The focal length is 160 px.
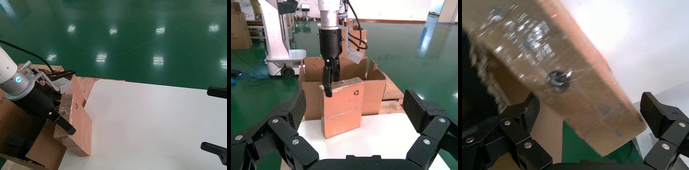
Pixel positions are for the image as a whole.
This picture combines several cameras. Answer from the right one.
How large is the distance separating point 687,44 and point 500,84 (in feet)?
1.358

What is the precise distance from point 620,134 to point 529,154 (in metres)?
0.089

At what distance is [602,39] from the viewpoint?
36.3 centimetres

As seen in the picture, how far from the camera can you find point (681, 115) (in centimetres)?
11.5

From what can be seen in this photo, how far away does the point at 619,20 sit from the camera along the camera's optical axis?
346 mm

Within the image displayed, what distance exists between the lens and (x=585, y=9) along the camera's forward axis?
0.333 meters

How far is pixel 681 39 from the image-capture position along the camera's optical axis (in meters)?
0.371

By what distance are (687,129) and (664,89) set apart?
37.5cm

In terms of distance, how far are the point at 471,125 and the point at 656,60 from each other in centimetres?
48.2

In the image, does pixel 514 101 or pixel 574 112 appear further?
pixel 514 101

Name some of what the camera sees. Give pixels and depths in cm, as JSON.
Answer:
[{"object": "box", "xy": [571, 82], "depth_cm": 13.0}]

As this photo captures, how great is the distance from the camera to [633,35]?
0.362m

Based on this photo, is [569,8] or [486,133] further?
[569,8]

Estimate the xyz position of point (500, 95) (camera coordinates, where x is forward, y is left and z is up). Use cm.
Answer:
(18.2, 8.3, -1.2)

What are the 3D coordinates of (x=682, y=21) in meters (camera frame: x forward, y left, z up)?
(0.352, -0.238, 0.143)

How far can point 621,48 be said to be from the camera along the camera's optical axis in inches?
14.75

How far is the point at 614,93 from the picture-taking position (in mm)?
132

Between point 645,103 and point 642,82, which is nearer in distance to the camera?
point 645,103
